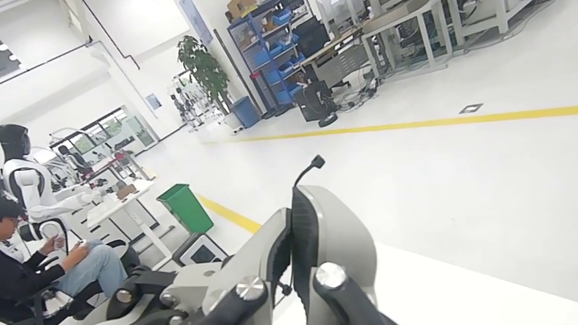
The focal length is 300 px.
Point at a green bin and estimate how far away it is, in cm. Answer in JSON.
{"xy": [180, 199], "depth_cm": 250.2}
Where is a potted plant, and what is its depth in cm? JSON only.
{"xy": [194, 56], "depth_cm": 520.8}
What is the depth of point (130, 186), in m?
2.470
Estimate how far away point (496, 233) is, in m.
1.223
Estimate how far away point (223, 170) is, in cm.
412.5
